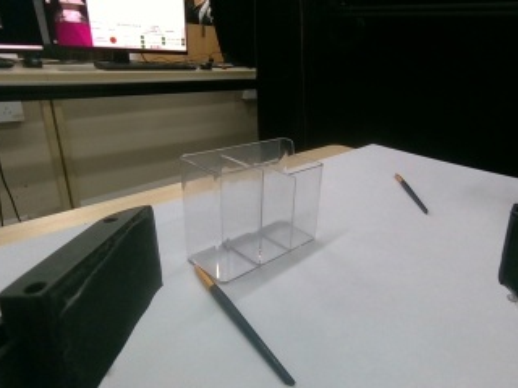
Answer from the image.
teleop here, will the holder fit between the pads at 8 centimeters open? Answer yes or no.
no
